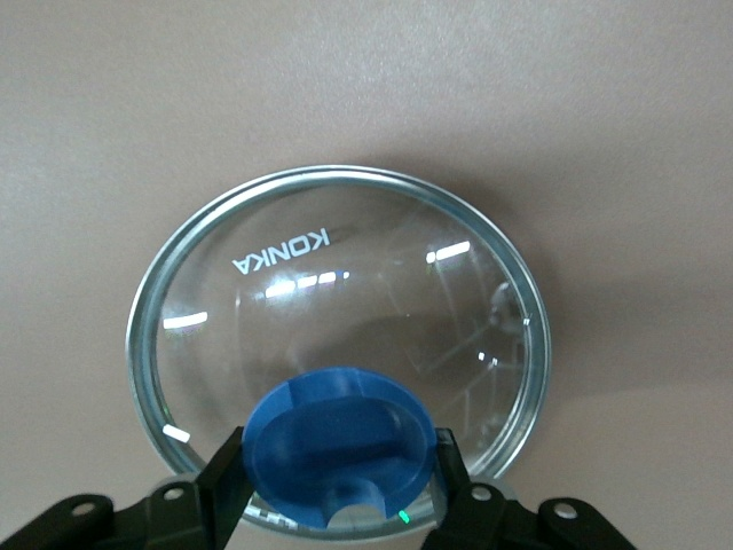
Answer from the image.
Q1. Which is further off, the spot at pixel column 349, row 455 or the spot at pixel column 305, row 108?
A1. spot at pixel column 305, row 108

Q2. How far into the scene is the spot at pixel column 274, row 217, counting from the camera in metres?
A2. 0.174

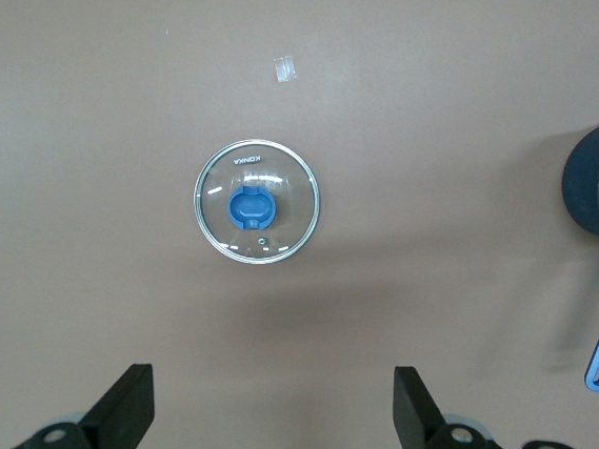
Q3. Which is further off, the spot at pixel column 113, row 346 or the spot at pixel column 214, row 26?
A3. spot at pixel column 113, row 346

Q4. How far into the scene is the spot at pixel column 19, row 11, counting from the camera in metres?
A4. 0.534

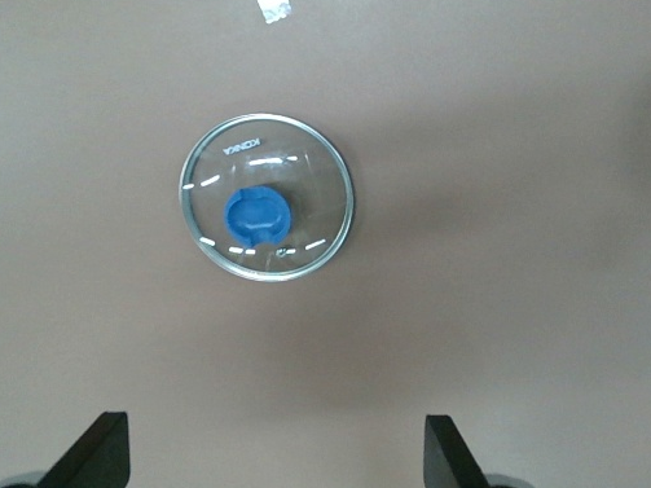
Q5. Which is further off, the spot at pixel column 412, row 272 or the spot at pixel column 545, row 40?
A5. spot at pixel column 412, row 272

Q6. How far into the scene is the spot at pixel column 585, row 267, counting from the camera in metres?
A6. 0.495

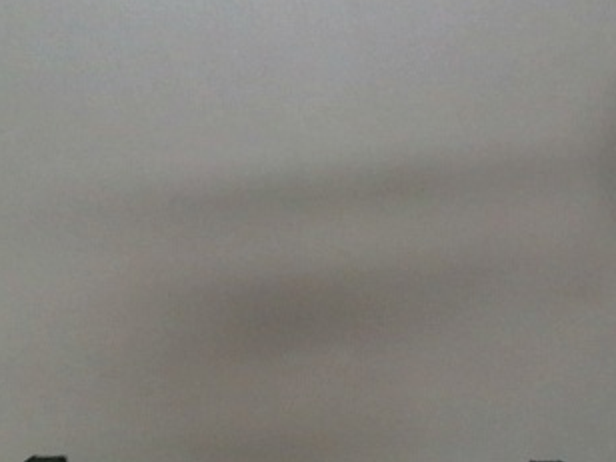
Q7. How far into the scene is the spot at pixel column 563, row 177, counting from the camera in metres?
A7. 0.565

